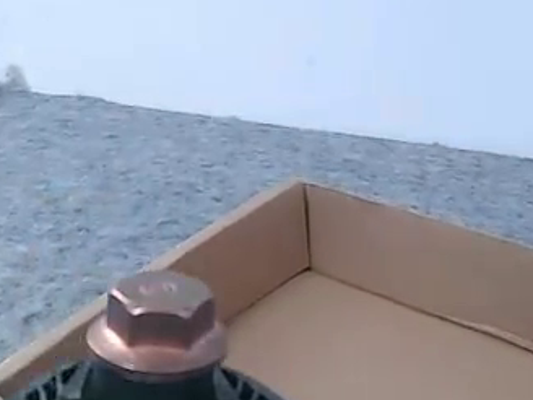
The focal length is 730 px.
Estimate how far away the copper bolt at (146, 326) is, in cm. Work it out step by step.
Physical span: about 2.1 cm
Endpoints: (86, 338), (215, 313)
Span in the image = sqrt((215 - 86)^2 + (338 - 313)^2) = 131 px
Distance = focal length * physical span / span in the image = 730 * 2.1 / 131 = 11.7 cm
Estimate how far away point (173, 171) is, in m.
0.394
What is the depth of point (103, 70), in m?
0.484
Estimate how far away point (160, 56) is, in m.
0.461
